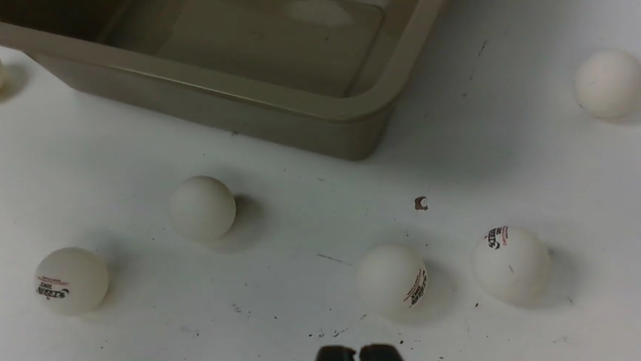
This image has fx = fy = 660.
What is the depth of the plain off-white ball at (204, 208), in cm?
37.4
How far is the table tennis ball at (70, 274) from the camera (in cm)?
38.0
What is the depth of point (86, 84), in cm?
45.8
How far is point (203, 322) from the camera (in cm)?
38.6
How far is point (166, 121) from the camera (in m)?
0.465
